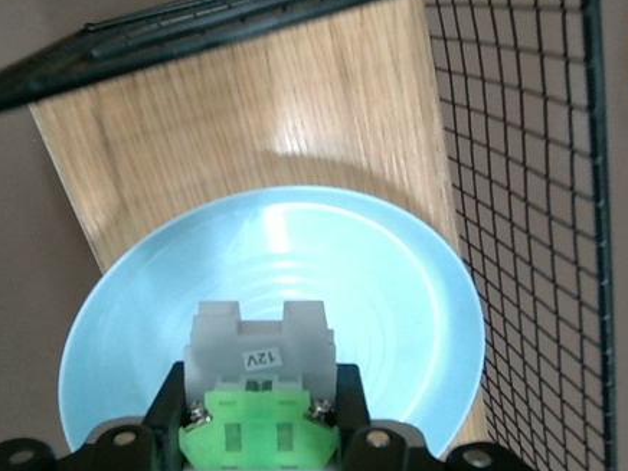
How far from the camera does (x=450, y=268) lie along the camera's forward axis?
247 millimetres

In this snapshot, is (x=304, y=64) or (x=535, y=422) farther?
(x=535, y=422)

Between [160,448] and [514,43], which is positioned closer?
[160,448]

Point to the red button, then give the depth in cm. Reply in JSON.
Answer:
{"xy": [259, 406], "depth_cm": 13.6}

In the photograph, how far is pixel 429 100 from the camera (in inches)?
9.02

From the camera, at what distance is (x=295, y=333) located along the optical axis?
143mm

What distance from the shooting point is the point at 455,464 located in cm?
11.1

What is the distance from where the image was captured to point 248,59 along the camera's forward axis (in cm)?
20.7

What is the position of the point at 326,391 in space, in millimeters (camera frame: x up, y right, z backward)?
(-39, 3, -142)

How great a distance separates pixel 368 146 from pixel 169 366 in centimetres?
12.7

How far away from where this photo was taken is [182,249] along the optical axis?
225 mm

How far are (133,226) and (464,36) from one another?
278mm

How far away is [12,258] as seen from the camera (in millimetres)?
376

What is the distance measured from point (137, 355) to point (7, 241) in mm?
196

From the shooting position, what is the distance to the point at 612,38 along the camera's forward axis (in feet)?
1.355

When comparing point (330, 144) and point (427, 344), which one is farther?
point (427, 344)

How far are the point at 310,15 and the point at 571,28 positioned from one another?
0.356 metres

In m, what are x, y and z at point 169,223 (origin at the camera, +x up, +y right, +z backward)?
(0.005, -0.055, -0.212)
